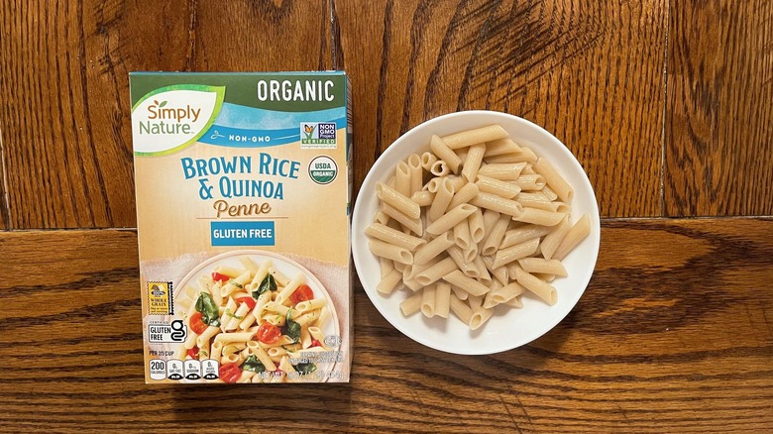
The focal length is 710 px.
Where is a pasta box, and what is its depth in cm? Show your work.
Location: (243, 226)
Opposite edges: (237, 74), (252, 380)
Span in the image = sqrt((252 - 237)**2 + (380 - 74)**2) = 306 px
Actual span ~ 19.2 cm
Depth = focal length * actual span / span in the image = 710 * 19.2 / 306 = 44.5 cm
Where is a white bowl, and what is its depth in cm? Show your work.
Location: (502, 317)
Opposite edges: (475, 111), (483, 353)
Span in the image = sqrt((483 - 475)**2 + (353 - 111)**2) = 242 px
Actual span ~ 15.7 cm
Depth = focal length * actual span / span in the image = 710 * 15.7 / 242 = 46.1 cm
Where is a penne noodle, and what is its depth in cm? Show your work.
Location: (475, 137)
Opposite edges: (443, 142), (505, 131)
Span in the image = sqrt((505 - 443)**2 + (142 - 131)**2) = 63 px
Actual span ~ 4.0 cm
Depth = focal length * actual span / span in the image = 710 * 4.0 / 63 = 45.1 cm
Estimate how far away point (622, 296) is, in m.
0.483
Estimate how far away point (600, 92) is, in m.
0.472
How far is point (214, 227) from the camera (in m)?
0.442
